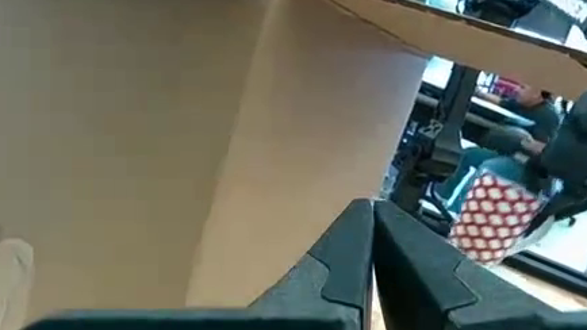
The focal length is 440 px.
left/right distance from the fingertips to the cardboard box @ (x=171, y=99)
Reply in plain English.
It's 9.6 centimetres to the left.
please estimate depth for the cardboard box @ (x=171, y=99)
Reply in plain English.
About 22.7 centimetres from the camera.
